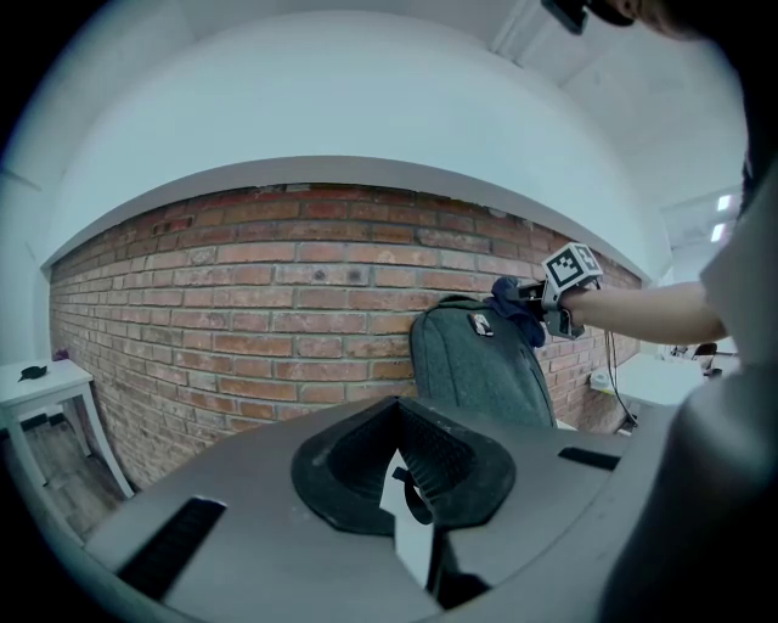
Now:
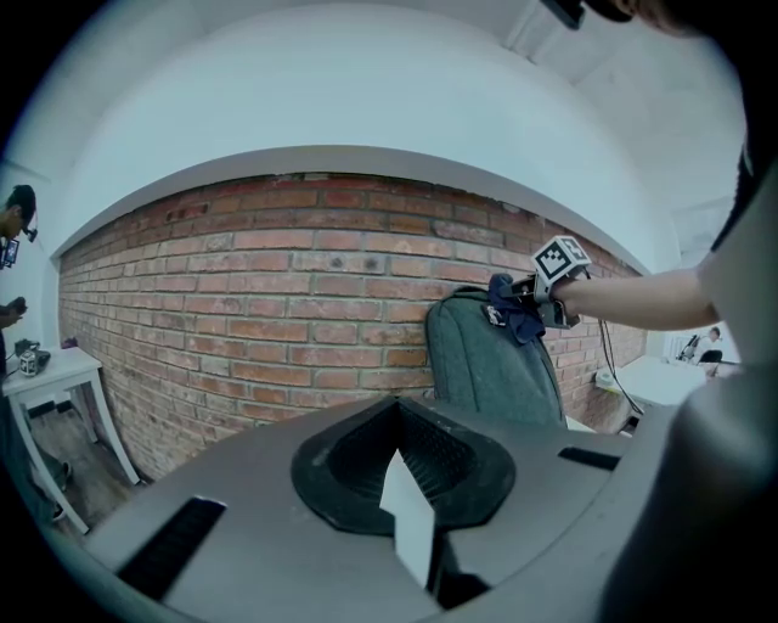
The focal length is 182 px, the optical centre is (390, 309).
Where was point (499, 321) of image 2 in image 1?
[486, 331]
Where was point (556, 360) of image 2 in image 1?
[548, 365]
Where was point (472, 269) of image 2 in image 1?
[458, 277]
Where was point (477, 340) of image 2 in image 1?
[462, 352]
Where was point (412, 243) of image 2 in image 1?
[396, 253]
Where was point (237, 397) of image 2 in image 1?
[225, 412]
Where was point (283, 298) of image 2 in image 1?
[267, 312]
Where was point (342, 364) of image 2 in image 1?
[327, 378]
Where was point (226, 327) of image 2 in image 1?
[212, 342]
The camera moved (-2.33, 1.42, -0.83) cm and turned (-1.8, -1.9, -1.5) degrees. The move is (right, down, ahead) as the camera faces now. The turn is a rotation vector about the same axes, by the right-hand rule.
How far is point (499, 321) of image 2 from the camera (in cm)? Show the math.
In image 1: (486, 331)
Lens distortion: too large to triangulate
Estimated depth ≈ 36.4 cm
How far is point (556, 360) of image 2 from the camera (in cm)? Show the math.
In image 1: (548, 365)
Lens distortion: too large to triangulate
Estimated depth ≈ 53.9 cm
